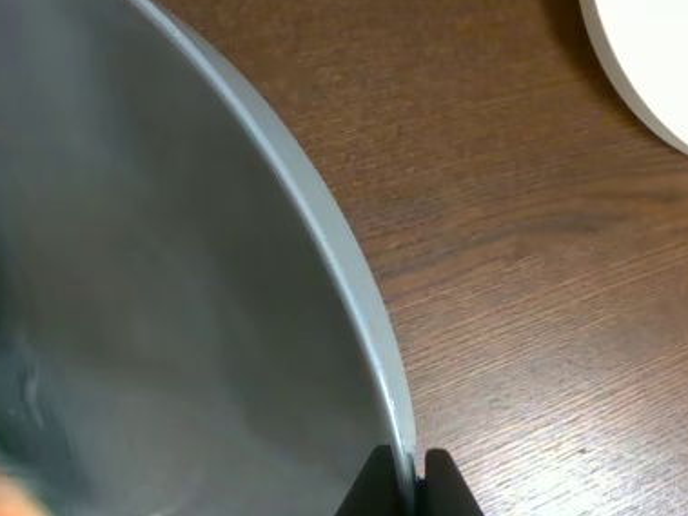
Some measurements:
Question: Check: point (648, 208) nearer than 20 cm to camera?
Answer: no

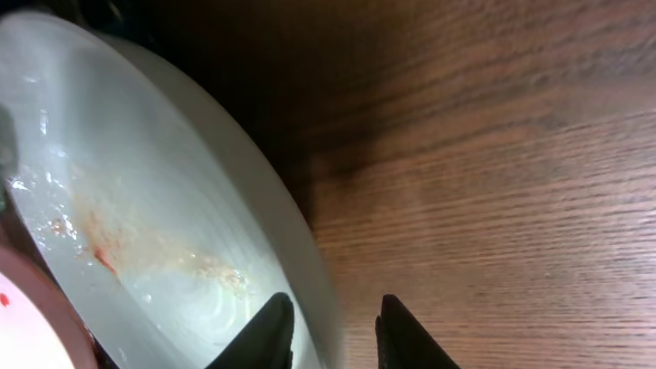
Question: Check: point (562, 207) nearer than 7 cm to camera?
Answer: no

